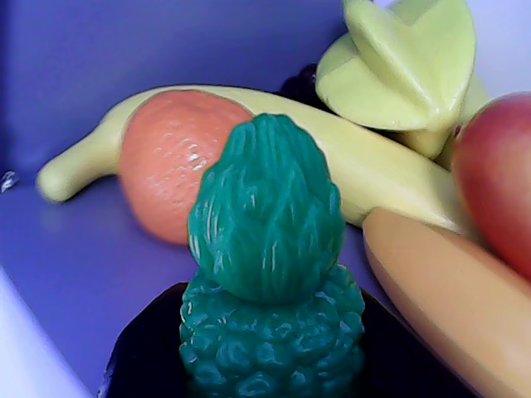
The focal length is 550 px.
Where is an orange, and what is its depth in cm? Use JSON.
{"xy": [178, 162], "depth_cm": 15.9}
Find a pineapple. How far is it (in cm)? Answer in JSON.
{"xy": [270, 282], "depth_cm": 8.9}
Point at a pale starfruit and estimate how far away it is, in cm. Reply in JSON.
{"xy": [406, 70], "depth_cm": 18.9}
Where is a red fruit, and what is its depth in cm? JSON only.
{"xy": [499, 183], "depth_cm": 13.8}
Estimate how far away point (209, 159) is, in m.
0.157
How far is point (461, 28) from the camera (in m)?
0.197
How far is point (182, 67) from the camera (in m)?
0.244
